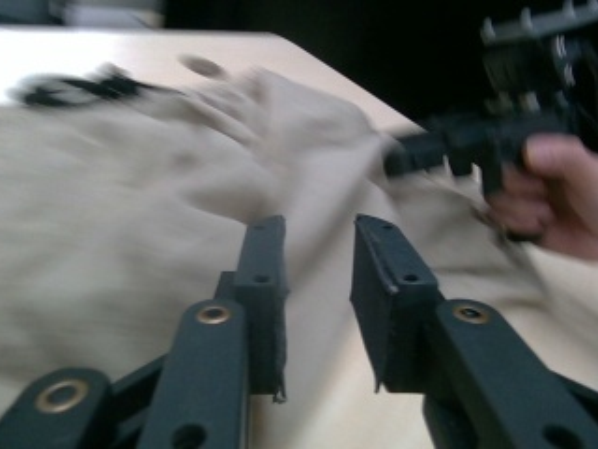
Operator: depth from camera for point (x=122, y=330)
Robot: Its depth is about 17.4 centimeters.
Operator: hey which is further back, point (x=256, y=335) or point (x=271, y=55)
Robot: point (x=271, y=55)
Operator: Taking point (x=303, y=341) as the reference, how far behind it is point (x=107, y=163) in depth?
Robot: I'd say 3.6 centimeters.
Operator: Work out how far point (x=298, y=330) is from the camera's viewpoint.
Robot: Somewhere near 21.6 centimeters.
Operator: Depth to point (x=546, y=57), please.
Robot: It's about 28.3 centimeters away.
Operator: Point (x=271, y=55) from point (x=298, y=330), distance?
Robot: Roughly 47.1 centimeters in a straight line.
